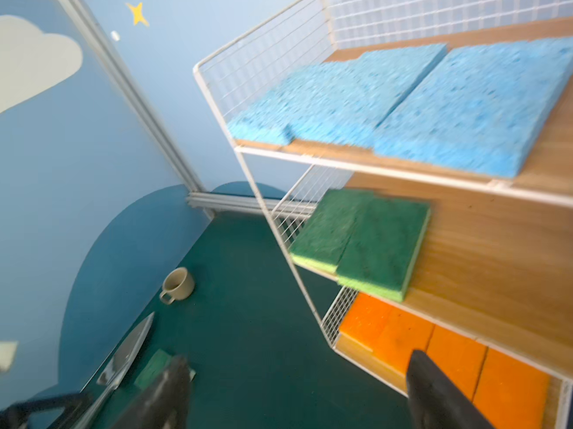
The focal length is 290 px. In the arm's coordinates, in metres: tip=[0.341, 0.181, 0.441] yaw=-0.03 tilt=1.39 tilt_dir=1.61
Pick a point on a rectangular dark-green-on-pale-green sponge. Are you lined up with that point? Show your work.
Rectangular dark-green-on-pale-green sponge: at (317, 248)
Going straight down, the gripper lands at: (294, 378)
Gap right in the picture ≈ -0.027 m (as if seen from straight overhead; perspective puts the point's pixel right of the landing spot)
Gap up in the picture ≈ 0.217 m
Picture right, in the arm's axes = (cos(yaw), sin(yaw)) = (cos(-0.03), sin(-0.03)) = (1.000, -0.030)
Picture up, in the arm's axes = (-sin(yaw), cos(yaw)) = (0.030, 1.000)
Move = gap right × picture right + gap up × picture up = -0.027 × (1.000, -0.030) + 0.217 × (0.030, 1.000) = (-0.020, 0.218) m
Goal = tip + move = (0.341, 0.181) + (-0.020, 0.218) = (0.321, 0.399) m
Distance to move = √((-0.020)² + 0.218²) = 0.219 m
Lined up (within 0.02 m)? 0.219 ≥ 0.02, so no
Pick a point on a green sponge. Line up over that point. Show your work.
Green sponge: at (375, 268)
Going straight down, the gripper lands at: (294, 378)
Gap right in the picture ≈ 0.035 m
Gap up in the picture ≈ 0.168 m
Picture right, in the arm's axes = (cos(yaw), sin(yaw)) = (cos(-0.03), sin(-0.03)) = (1.000, -0.030)
Picture up, in the arm's axes = (-sin(yaw), cos(yaw)) = (0.030, 1.000)
Move = gap right × picture right + gap up × picture up = 0.035 × (1.000, -0.030) + 0.168 × (0.030, 1.000) = (0.040, 0.167) m
Goal = tip + move = (0.341, 0.181) + (0.040, 0.167) = (0.381, 0.348) m
Distance to move = √(0.040² + 0.167²) = 0.172 m
Lined up to begin with (within 0.02 m)? 0.172 ≥ 0.02, so no
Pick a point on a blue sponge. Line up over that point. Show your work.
Blue sponge: at (468, 122)
Going straight down, the gripper lands at: (294, 378)
Gap right in the picture ≈ 0.101 m
Gap up in the picture ≈ 0.108 m
Picture right, in the arm's axes = (cos(yaw), sin(yaw)) = (cos(-0.03), sin(-0.03)) = (1.000, -0.030)
Picture up, in the arm's axes = (-sin(yaw), cos(yaw)) = (0.030, 1.000)
Move = gap right × picture right + gap up × picture up = 0.101 × (1.000, -0.030) + 0.108 × (0.030, 1.000) = (0.104, 0.105) m
Goal = tip + move = (0.341, 0.181) + (0.104, 0.105) = (0.445, 0.286) m
Distance to move = √(0.104² + 0.105²) = 0.148 m
Lined up to begin with (within 0.02 m)? 0.148 ≥ 0.02, so no
